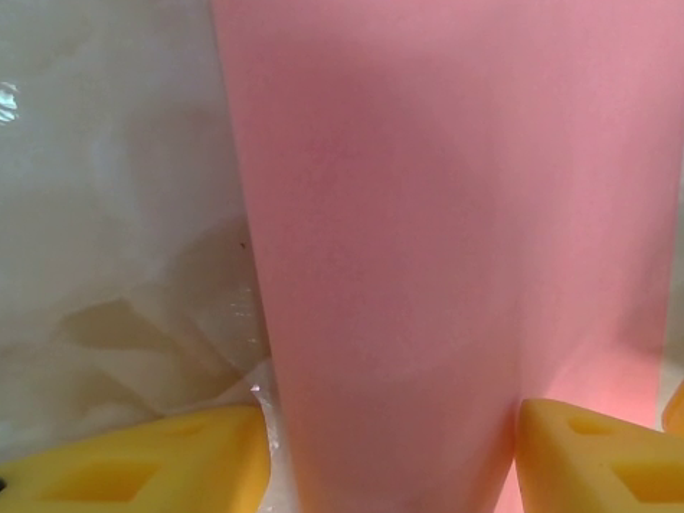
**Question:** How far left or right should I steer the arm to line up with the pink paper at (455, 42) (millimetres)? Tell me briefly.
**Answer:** 9 millimeters to the right or so.

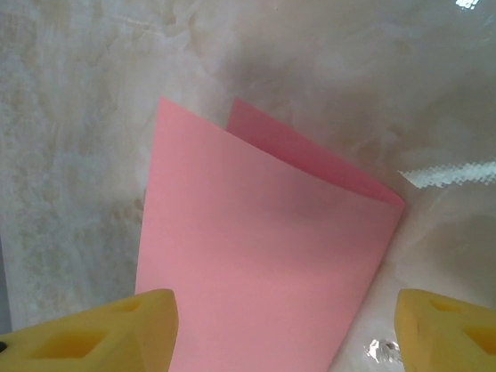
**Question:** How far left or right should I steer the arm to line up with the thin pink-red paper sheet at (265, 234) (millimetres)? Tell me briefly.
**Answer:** 8 millimeters to the left or so.

